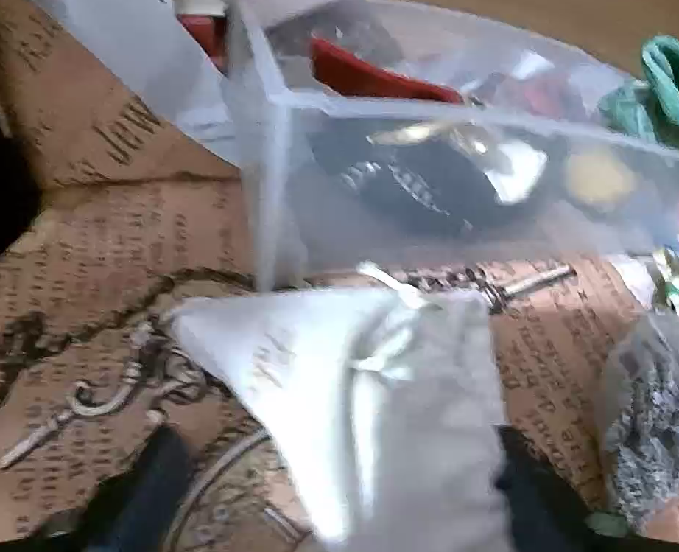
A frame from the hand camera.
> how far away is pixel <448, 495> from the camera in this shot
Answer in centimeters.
10.2
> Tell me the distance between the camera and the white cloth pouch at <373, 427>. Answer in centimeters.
11.2
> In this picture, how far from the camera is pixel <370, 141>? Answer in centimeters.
12.4
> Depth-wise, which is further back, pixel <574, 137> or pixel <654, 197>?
pixel <654, 197>
